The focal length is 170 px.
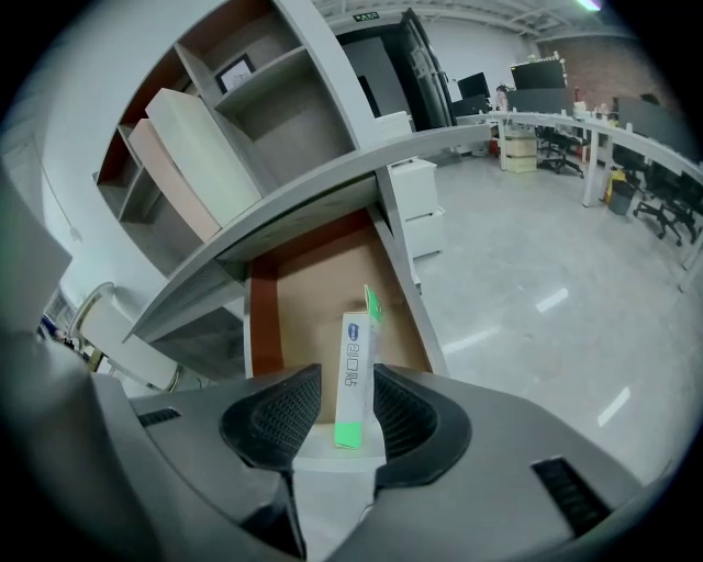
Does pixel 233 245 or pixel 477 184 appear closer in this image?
pixel 233 245

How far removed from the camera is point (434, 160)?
2.256m

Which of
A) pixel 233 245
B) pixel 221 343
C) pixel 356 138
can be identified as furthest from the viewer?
pixel 221 343

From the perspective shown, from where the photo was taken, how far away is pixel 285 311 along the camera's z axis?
238mm

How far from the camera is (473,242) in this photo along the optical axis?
0.946 metres

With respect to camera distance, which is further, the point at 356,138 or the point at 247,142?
the point at 247,142

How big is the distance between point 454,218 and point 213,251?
149.6 cm

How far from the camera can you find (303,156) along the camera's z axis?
41.5 cm

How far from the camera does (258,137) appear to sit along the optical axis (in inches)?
14.31

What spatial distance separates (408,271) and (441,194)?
185.3 centimetres

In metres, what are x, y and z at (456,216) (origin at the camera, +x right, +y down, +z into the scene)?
(0.872, -0.528, 1.180)

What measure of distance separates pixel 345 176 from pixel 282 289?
206 mm

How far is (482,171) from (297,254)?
8.754ft

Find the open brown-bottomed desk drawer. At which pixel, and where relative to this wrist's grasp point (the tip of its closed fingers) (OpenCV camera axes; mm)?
(308,295), offset (-53, -32, 129)

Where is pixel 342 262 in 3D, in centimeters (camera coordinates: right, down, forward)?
(-1.1, -2.6, 23.9)

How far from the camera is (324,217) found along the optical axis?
0.179 metres

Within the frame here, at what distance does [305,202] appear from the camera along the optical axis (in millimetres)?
145

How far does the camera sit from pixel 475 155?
2.097 meters
